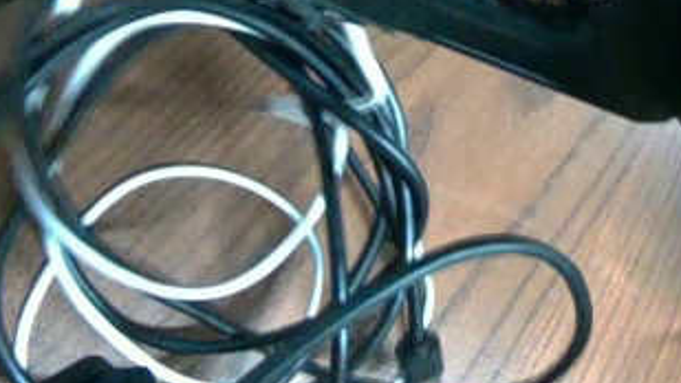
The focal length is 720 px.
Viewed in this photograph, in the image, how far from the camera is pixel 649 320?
0.319 metres

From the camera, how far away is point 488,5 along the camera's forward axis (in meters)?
0.114

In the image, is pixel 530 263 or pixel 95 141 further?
pixel 530 263

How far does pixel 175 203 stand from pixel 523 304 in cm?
14.5

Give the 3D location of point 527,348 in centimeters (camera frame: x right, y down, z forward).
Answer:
(7.8, 6.5, 29.1)

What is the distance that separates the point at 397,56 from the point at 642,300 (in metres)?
0.161

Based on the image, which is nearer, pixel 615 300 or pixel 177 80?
pixel 177 80

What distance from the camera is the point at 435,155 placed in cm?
28.9

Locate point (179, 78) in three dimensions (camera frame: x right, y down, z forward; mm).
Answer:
(-54, -39, 253)

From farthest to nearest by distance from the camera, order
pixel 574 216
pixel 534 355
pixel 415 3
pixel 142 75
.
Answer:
pixel 574 216 → pixel 534 355 → pixel 142 75 → pixel 415 3

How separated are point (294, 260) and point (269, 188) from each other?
0.027m

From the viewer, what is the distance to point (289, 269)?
0.258m

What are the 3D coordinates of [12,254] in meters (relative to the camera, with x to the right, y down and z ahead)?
(-0.096, 0.018, 0.226)

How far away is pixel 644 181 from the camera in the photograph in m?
0.333

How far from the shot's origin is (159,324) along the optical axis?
0.238 m

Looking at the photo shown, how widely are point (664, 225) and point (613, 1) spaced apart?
26.2cm

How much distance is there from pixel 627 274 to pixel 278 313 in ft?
0.546

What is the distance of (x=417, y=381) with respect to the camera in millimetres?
268

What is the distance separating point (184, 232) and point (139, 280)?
23 millimetres

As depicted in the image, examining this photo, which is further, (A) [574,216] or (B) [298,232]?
(A) [574,216]

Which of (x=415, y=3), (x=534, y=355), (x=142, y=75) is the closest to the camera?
(x=415, y=3)

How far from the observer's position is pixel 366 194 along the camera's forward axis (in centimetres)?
26.9

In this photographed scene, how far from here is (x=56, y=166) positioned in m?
0.230
